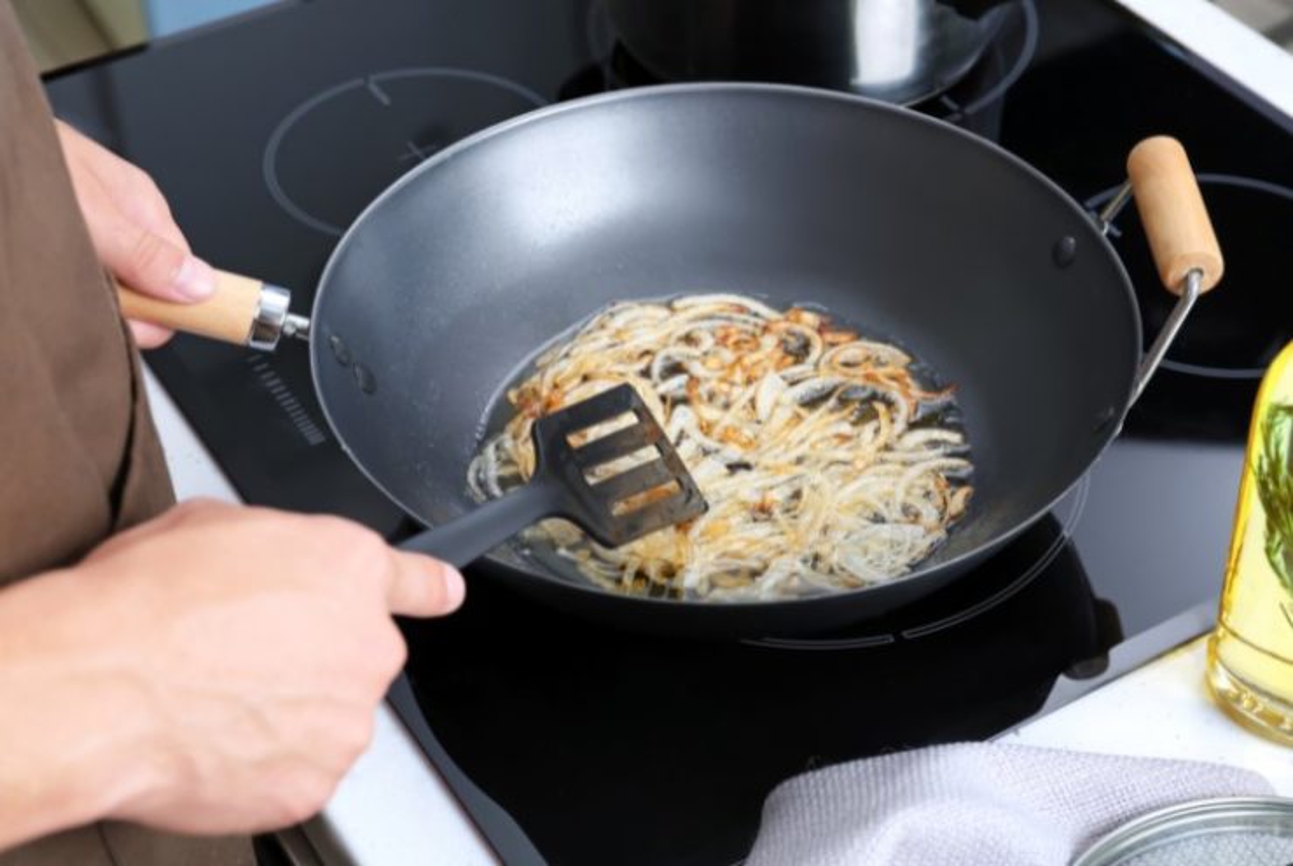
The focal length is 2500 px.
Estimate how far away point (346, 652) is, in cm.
73.9
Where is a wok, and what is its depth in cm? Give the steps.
Pixel: (736, 233)
Endpoints: (124, 302), (1216, 276)
Size in the image = √((1216 - 124)² + (302 - 276)²) = 1092 px
True size ≈ 47.3 cm
Depth = focal length · true size / size in the image = 2500 · 47.3 / 1092 = 108.3 cm
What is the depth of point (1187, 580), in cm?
94.3
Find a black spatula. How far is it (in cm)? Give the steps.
Pixel: (582, 482)
Endpoints: (404, 549), (673, 451)
Size in the image = √((673 - 404)² + (549 - 451)²) = 286 px
True size ≈ 10.5 cm
Depth = focal length · true size / size in the image = 2500 · 10.5 / 286 = 91.8 cm
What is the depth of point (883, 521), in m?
0.993
